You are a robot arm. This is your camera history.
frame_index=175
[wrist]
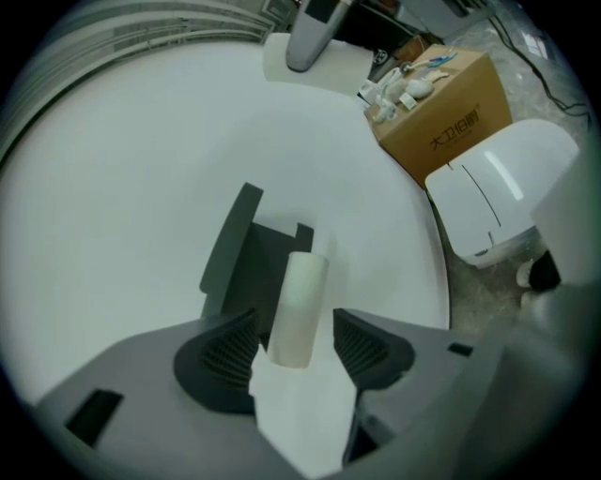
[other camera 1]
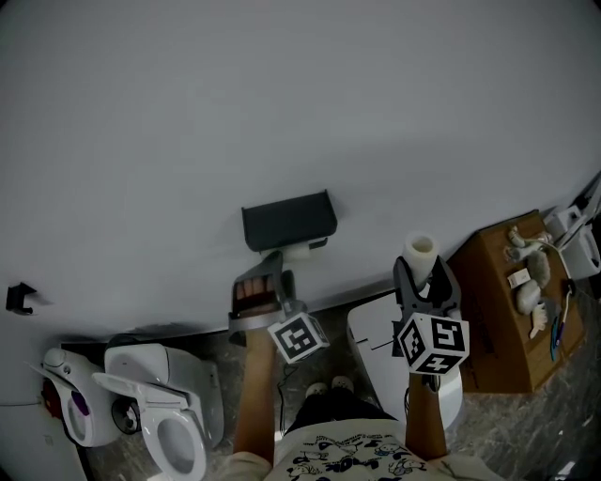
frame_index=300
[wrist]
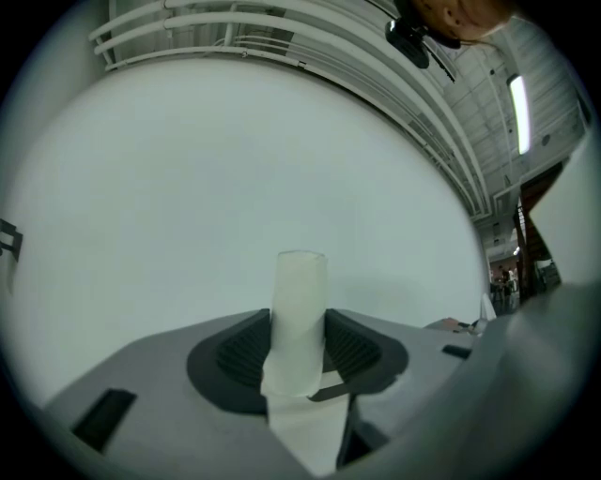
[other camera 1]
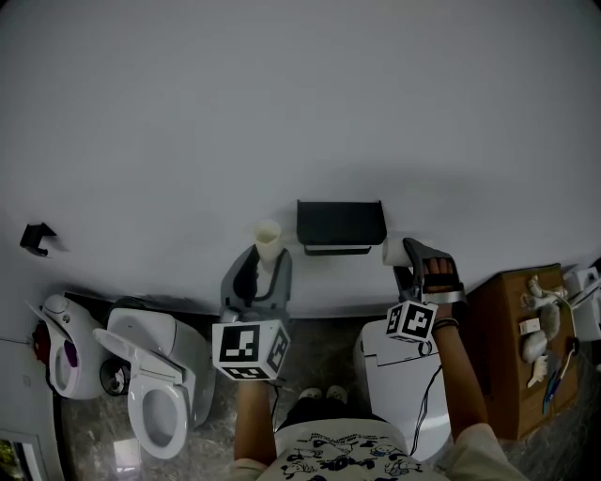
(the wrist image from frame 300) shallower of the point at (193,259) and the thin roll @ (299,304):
The thin roll @ (299,304).
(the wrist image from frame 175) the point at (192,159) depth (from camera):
198 millimetres.
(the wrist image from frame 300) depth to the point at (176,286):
174 millimetres.
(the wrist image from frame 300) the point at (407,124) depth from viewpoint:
873 millimetres.
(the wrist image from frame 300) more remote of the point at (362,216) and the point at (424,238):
The point at (424,238).
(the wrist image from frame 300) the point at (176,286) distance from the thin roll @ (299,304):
207 millimetres.
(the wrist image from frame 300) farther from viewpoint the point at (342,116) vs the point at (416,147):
The point at (416,147).
